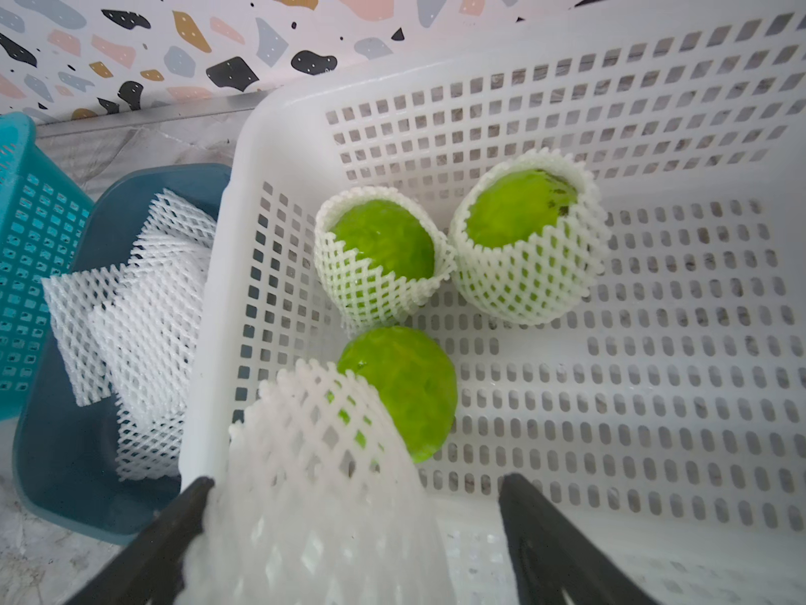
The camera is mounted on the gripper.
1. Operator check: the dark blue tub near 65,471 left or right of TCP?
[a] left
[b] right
[a] left
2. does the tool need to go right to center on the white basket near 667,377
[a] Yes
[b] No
[a] Yes
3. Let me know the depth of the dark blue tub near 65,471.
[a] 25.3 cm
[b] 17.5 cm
[a] 25.3 cm
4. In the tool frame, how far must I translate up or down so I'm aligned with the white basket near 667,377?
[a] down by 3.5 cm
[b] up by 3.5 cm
[a] down by 3.5 cm
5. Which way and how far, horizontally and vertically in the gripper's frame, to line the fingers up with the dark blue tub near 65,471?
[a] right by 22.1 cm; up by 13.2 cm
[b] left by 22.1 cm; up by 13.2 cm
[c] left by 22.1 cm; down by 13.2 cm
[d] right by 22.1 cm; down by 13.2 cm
[c] left by 22.1 cm; down by 13.2 cm
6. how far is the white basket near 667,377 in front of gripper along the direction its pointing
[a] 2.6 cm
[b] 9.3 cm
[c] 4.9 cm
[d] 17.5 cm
[b] 9.3 cm
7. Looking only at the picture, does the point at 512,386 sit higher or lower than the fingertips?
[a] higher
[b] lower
[a] higher
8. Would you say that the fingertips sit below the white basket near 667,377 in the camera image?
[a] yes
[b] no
[a] yes
